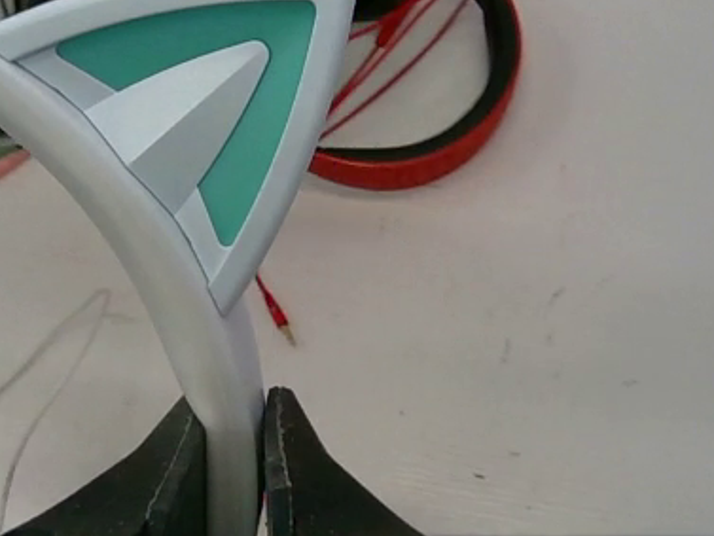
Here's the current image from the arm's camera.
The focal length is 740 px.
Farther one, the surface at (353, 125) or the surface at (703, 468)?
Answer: The surface at (353, 125)
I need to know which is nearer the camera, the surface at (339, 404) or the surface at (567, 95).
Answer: The surface at (339, 404)
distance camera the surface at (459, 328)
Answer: 42.0 centimetres
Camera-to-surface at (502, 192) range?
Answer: 45.2 centimetres
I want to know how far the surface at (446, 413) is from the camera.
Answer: 40.0 centimetres
